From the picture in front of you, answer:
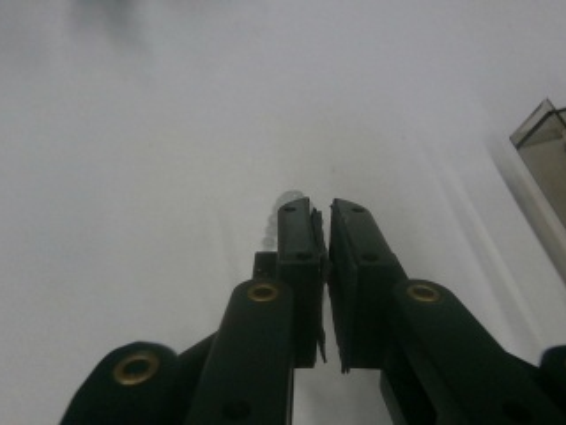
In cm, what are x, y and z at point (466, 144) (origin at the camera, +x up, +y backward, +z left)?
(4.2, -23.5, -11.2)

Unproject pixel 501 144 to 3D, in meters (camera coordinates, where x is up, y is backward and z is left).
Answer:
(0.042, -0.237, -0.135)

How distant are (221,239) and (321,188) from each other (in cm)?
6.1

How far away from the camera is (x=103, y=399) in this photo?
5.2cm

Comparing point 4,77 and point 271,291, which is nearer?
point 271,291

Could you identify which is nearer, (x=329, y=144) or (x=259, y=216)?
(x=259, y=216)

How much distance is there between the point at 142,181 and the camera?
208 mm

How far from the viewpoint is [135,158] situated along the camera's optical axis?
0.701 feet

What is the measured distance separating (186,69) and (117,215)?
105 millimetres

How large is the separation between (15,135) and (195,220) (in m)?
0.117

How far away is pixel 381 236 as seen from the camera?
0.280ft

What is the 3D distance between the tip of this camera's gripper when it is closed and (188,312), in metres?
0.095

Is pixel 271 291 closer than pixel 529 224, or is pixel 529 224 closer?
pixel 271 291

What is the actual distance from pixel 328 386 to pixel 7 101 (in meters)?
0.237

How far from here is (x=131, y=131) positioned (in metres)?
0.221

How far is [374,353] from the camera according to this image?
0.079m

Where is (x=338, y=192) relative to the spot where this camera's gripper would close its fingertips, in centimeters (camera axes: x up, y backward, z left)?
(1.8, -10.1, -2.2)

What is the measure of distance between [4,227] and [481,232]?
0.819ft

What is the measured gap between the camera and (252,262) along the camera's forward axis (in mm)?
193

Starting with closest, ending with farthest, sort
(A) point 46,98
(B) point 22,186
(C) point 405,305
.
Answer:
(C) point 405,305
(B) point 22,186
(A) point 46,98

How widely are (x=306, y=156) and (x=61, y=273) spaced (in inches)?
5.54

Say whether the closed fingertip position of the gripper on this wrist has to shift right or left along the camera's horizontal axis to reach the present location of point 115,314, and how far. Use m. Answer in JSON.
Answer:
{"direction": "left", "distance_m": 0.086}

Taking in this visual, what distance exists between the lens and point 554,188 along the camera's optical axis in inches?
8.88

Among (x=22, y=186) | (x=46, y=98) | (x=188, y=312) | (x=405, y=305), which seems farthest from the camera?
(x=46, y=98)

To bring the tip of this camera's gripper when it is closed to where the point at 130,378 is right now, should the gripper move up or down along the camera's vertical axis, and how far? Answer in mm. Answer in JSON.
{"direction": "down", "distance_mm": 18}

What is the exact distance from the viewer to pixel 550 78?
264 millimetres

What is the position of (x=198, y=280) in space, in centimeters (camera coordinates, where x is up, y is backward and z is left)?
(-3.3, -18.7, 4.1)
